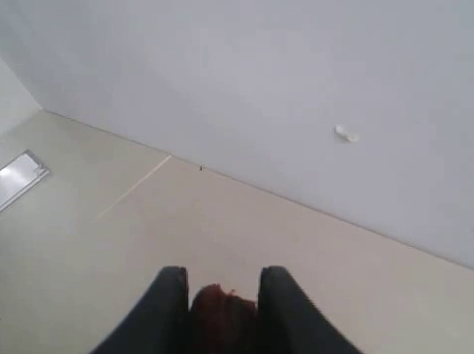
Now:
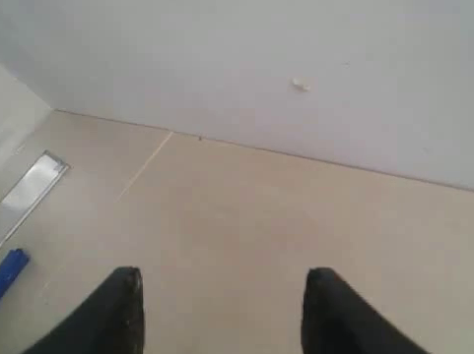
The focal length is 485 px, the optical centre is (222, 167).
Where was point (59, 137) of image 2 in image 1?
[44, 138]
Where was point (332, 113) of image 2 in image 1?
[372, 172]
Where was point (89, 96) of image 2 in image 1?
[86, 103]
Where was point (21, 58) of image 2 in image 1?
[22, 51]
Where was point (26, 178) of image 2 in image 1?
[0, 175]
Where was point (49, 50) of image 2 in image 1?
[57, 48]
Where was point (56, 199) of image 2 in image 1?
[30, 203]
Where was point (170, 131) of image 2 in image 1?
[169, 154]
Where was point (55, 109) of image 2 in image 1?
[44, 109]
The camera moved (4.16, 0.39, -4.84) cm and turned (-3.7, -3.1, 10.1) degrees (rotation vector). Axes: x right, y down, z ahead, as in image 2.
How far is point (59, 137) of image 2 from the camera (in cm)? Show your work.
In image 1: (44, 138)
Lens distortion: small
Corrected for the turn = (44, 138) rotated by (3.7, 3.1, -10.1) degrees = (67, 136)
Shift in x = 67 − 59 = 8 px, too small to triangulate
Depth by eye ≈ 153.4 cm
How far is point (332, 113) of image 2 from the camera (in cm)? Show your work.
In image 1: (372, 172)
Lens distortion: small
Corrected for the turn = (372, 172) rotated by (3.7, 3.1, -10.1) degrees = (397, 111)
Shift in x = 397 − 332 = 65 px
Pixels from centre = 397 − 222 = 175 px
Depth = (focal length × move right − pixels from centre × move ahead) ÷ shift = (485 × 4.16 − 175 × (-4.84)) ÷ 65 = (2017.6 − (-847)) ÷ 65 = 2864.6 ÷ 65 = 44.1 cm
